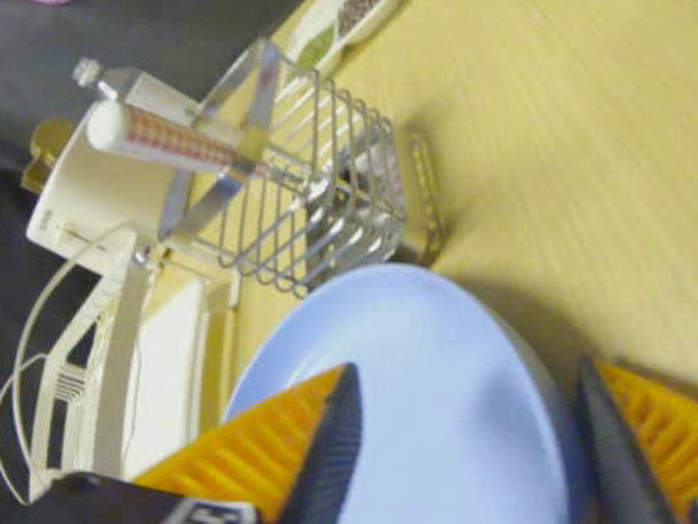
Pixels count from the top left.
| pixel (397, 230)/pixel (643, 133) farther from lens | pixel (397, 230) |
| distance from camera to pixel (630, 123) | 18.0 cm |
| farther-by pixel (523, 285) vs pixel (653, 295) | 4.3 cm |
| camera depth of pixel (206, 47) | 82.1 cm |
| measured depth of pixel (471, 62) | 27.5 cm |
